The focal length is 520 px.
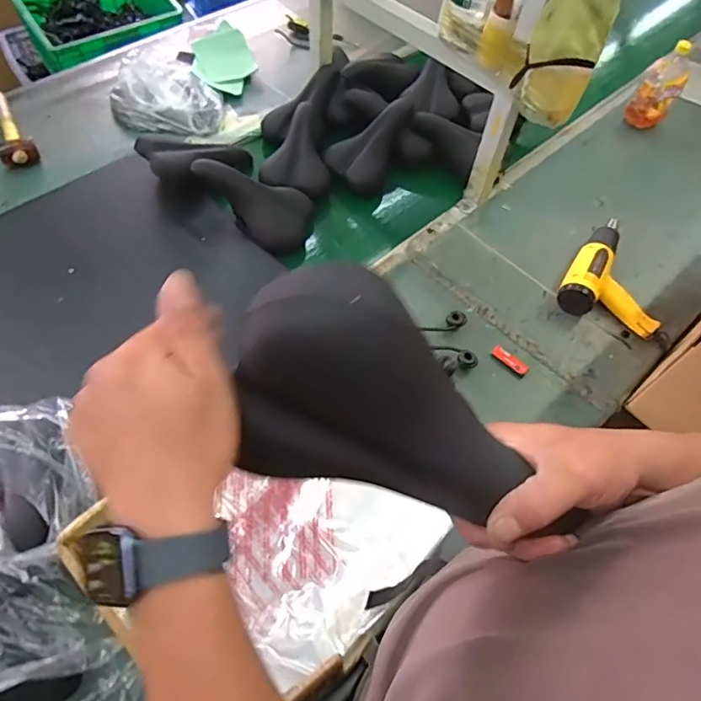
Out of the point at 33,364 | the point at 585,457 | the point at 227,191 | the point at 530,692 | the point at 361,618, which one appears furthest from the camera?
the point at 227,191

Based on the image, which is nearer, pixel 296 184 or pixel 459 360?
pixel 459 360

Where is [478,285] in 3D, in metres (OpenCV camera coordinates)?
(0.268, -0.136, 1.079)

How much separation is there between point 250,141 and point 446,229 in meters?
0.561

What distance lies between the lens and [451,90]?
1343 millimetres

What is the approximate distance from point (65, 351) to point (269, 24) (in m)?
1.241

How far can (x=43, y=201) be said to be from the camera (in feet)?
3.187

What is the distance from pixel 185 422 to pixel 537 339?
0.873 m

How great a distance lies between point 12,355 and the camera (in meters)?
0.951

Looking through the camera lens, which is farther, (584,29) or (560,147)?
(560,147)

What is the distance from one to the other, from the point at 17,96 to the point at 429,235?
1.135 m

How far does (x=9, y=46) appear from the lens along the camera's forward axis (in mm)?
1881

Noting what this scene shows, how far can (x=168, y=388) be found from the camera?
27.8cm

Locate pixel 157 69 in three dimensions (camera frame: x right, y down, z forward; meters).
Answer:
(-0.499, -0.728, 1.341)

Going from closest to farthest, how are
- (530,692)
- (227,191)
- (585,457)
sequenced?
1. (530,692)
2. (585,457)
3. (227,191)

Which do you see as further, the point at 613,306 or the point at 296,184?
the point at 296,184

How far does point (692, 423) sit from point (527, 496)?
65.7 cm

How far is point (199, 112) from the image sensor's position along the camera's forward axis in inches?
50.45

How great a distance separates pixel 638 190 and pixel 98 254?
122.7 cm

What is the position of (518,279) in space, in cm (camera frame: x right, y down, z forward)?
(35.4, -15.0, 109.0)

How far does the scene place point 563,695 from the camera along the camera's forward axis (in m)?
0.230

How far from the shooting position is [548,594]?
29.4 cm

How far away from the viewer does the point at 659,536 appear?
0.269 m
